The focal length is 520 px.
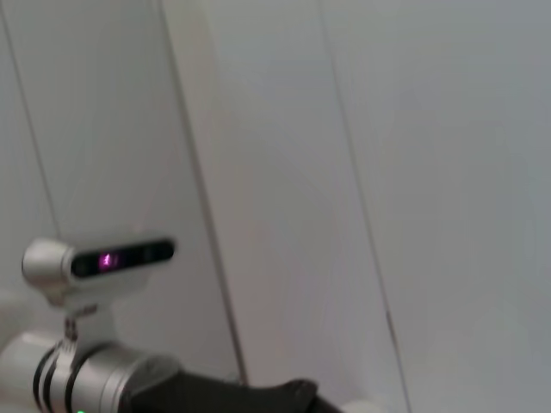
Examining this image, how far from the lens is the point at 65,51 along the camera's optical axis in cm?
132.5

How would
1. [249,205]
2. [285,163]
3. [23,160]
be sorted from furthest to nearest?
[23,160] > [249,205] > [285,163]

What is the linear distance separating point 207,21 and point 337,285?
0.570 metres

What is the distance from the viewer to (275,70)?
78.3cm

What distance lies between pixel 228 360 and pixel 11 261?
2.012ft

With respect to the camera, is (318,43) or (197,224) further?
(197,224)

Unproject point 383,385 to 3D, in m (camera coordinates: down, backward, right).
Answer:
(0.242, -0.716, 0.139)

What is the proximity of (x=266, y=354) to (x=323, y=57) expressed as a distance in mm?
777

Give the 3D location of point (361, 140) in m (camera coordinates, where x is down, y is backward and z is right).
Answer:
(-0.082, -0.623, 0.095)

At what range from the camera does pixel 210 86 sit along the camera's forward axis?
1.119 metres

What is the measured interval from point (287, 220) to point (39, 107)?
0.797m

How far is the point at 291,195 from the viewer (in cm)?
83.9

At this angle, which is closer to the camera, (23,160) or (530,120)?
(530,120)

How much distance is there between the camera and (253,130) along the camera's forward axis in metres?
0.926

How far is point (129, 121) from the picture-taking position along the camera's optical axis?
1366 mm

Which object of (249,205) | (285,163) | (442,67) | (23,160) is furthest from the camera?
(23,160)

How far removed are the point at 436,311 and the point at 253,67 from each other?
0.493 meters

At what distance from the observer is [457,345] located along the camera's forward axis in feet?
1.837

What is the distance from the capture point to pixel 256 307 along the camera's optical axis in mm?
1193

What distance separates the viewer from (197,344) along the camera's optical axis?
142.5 centimetres

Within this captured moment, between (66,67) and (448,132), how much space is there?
112.3 centimetres

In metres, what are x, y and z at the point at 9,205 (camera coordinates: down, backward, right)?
(-0.009, -1.292, -0.669)

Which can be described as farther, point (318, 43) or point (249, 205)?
point (249, 205)
